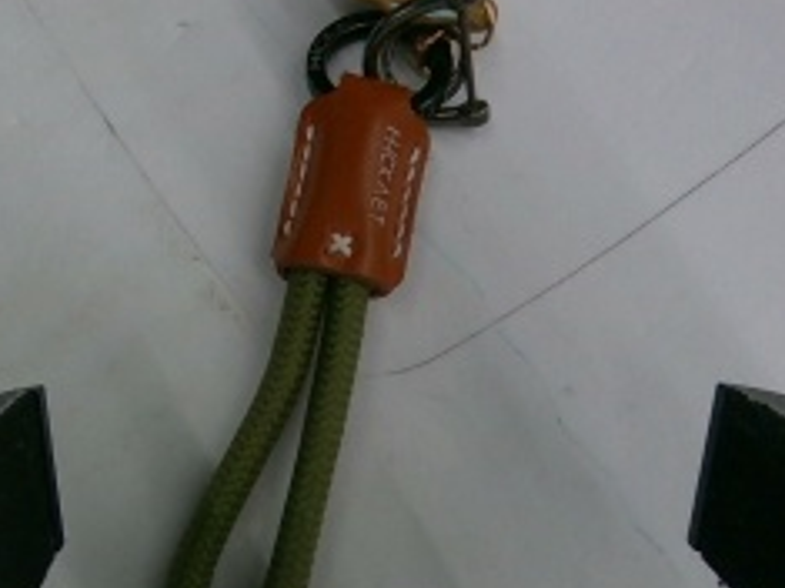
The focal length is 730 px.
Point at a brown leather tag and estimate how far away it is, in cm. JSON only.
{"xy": [362, 138], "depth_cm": 12.3}
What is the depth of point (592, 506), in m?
0.130
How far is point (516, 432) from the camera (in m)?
0.132
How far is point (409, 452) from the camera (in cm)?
13.0
